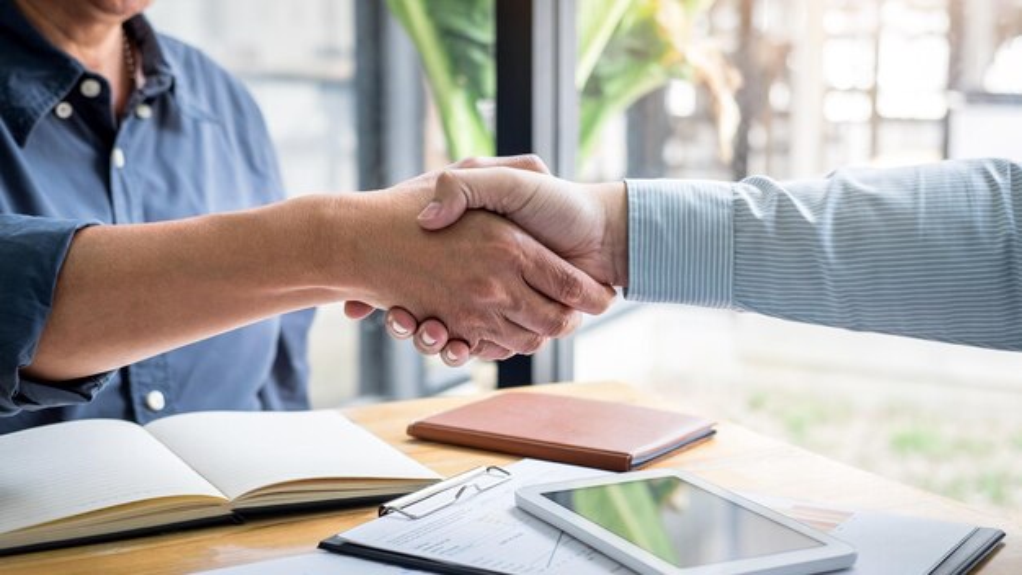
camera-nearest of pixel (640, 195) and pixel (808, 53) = pixel (640, 195)
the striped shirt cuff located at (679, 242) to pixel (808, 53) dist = 0.38 m
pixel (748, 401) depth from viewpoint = 1.71 m
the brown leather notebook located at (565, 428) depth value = 1.26 m
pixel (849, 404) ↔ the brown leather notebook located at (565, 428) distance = 0.45 m
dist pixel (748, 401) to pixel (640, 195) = 0.44 m
